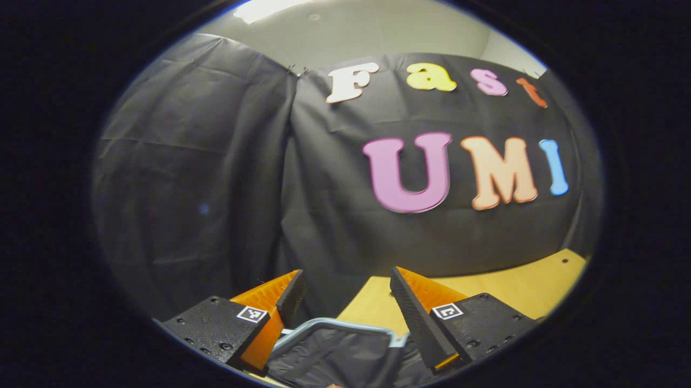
In the comparison between the surface at (407, 103) and the surface at (202, 164), the closer to the camera is the surface at (202, 164).
In the comparison between the surface at (374, 106) and the surface at (287, 137), the closer to the camera is the surface at (374, 106).
In the comparison between the surface at (297, 153) and the surface at (203, 199), the closer to the camera is the surface at (203, 199).
From the viewpoint of this photo, the surface at (236, 124) is 61.6 centimetres away.
The distance from the surface at (202, 164) to the surface at (287, 137) is 54.6 centimetres.
